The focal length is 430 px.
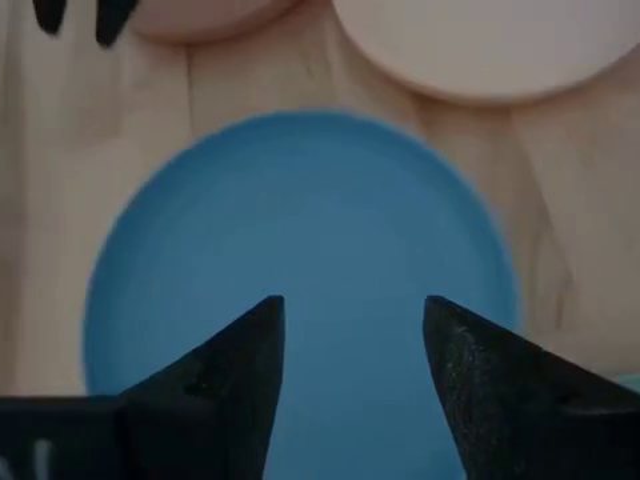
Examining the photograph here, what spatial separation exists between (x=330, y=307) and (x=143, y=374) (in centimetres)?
9.4

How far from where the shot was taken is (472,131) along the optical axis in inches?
9.21

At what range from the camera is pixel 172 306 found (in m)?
0.219

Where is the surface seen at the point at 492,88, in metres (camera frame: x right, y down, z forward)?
(0.091, -0.080, 0.227)

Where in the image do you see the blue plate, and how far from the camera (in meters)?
(292,228), 0.228 meters

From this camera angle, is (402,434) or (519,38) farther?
(519,38)

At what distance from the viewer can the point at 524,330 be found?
200mm

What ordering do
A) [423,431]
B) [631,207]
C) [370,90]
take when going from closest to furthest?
1. [423,431]
2. [631,207]
3. [370,90]

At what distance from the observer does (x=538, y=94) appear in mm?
220

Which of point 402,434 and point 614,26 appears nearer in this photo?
point 402,434

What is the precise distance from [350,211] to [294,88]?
0.287ft

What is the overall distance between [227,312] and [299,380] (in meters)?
0.051

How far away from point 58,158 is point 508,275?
264mm

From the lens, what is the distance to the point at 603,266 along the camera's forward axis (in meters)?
0.203

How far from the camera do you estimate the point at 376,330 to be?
8.08 inches

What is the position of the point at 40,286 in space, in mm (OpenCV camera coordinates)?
(-155, 26, 239)

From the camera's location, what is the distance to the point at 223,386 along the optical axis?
0.063m

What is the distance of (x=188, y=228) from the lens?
9.12 inches
